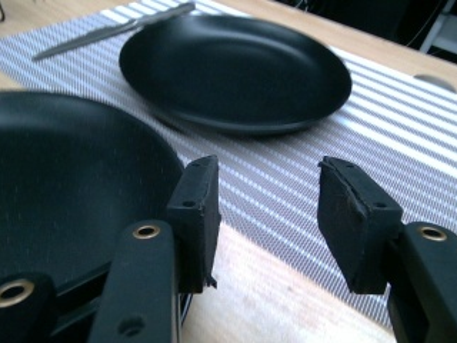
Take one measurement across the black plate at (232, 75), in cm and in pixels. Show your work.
True span ≈ 20.0 cm
Edges: (121, 60), (350, 89)
Span in pixels = √((350 - 121)² + (89 - 60)²) = 231 px
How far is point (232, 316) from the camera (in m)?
0.155
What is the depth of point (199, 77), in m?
0.292
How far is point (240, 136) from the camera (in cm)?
25.2
